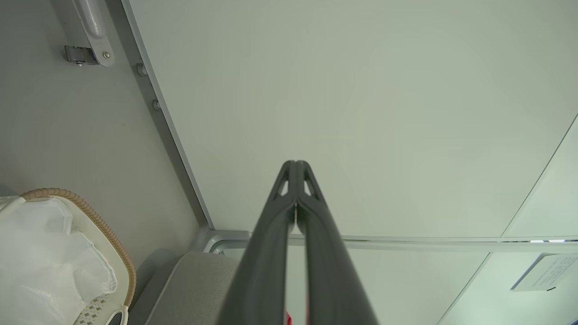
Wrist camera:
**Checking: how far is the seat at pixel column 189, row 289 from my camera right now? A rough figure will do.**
Approximately 59 cm.

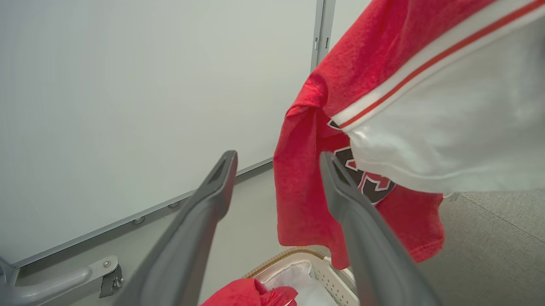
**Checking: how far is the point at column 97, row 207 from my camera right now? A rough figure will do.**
Approximately 52 cm.

